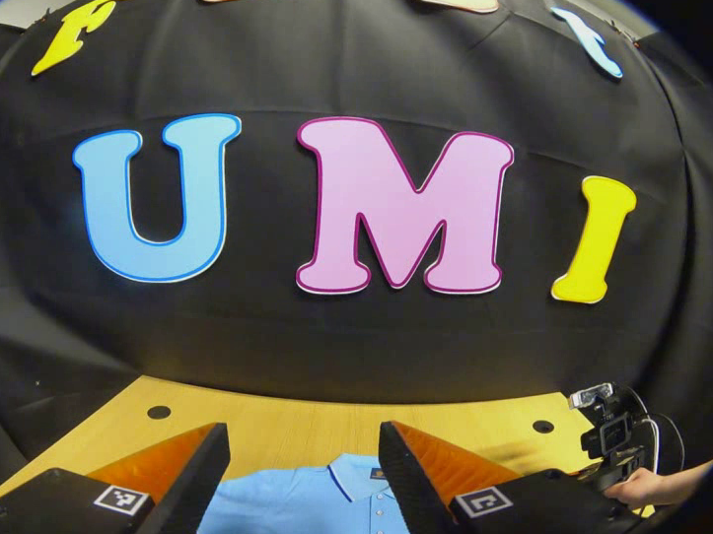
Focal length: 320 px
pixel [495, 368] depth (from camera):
58.5 cm.
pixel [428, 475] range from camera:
8.8 cm.
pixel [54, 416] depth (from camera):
41.8 cm.
